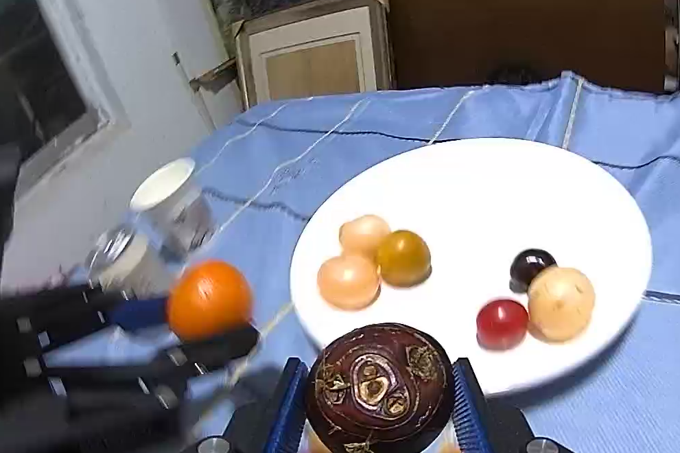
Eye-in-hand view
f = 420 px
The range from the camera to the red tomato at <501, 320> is 0.235 meters.
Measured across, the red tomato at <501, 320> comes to 0.031 meters.
